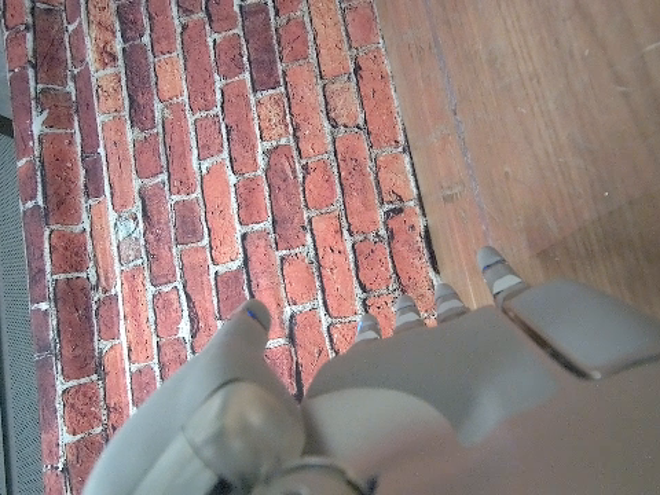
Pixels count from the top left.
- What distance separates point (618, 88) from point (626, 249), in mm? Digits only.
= 56
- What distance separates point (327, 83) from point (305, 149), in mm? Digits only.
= 126
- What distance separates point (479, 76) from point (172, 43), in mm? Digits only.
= 697
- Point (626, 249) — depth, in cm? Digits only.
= 11
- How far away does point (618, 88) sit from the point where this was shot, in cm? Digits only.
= 10
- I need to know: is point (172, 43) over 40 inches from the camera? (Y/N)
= N
